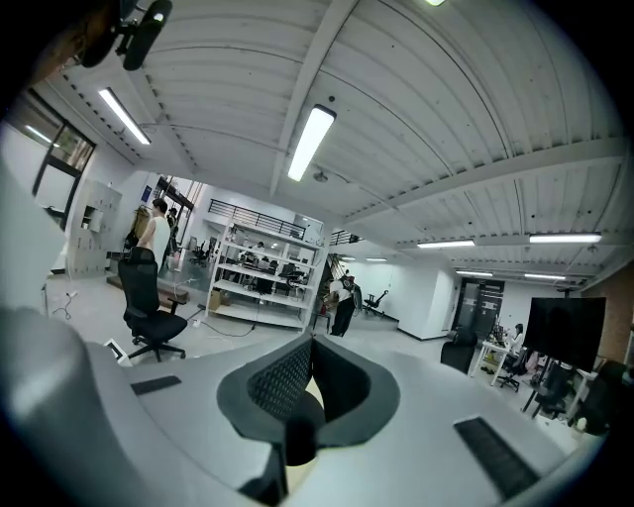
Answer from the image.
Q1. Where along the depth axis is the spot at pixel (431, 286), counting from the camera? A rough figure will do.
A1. Its depth is about 401 cm.

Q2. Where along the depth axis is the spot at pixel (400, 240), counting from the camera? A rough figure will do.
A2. Its depth is about 416 cm.

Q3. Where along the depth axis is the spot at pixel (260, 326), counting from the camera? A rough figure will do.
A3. Its depth is about 279 cm.

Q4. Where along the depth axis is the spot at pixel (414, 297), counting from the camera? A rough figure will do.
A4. Its depth is about 443 cm.

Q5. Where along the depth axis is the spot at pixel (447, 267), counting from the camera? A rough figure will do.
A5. Its depth is about 406 cm.

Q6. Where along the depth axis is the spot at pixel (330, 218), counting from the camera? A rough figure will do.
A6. Its depth is about 372 cm.

